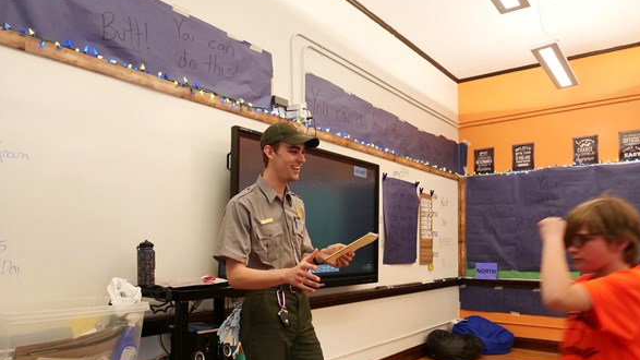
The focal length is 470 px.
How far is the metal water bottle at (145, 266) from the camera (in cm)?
223.4
